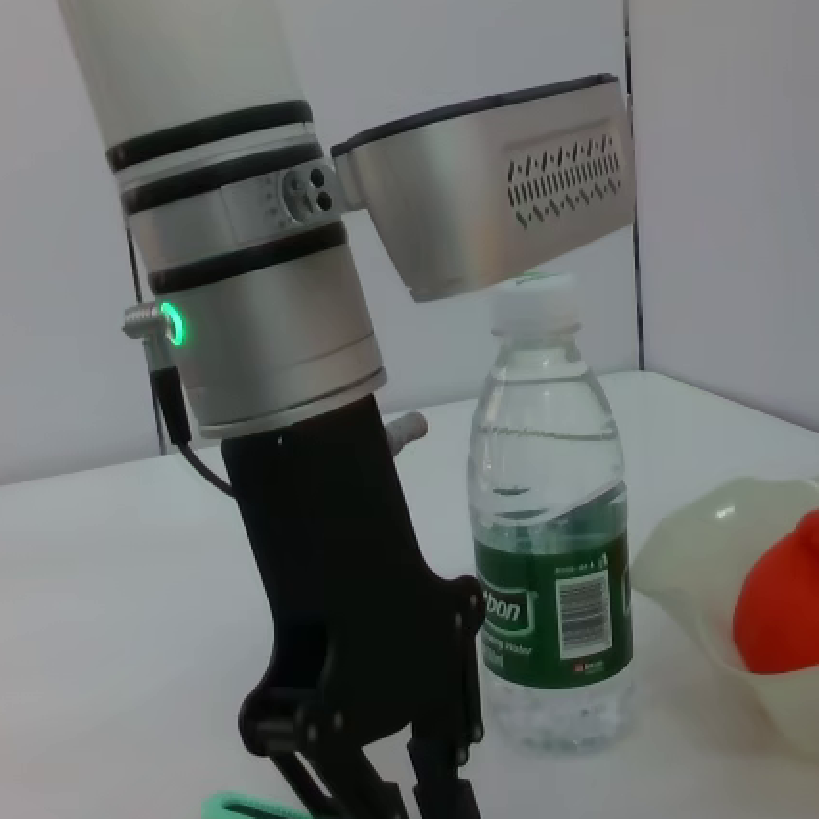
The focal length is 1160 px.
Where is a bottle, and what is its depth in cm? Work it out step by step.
Position in the image: (547, 468)
Edges: (472, 518), (625, 507)
Size in the image = √((625 - 472)² + (518 - 507)²) = 153 px
Real size ≈ 5.7 cm
Distance from the camera = focal length · real size / size in the image = 1160 · 5.7 / 153 = 43.2 cm
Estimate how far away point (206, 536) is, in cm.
68.5
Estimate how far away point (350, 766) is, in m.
0.299
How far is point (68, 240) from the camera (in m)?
0.801
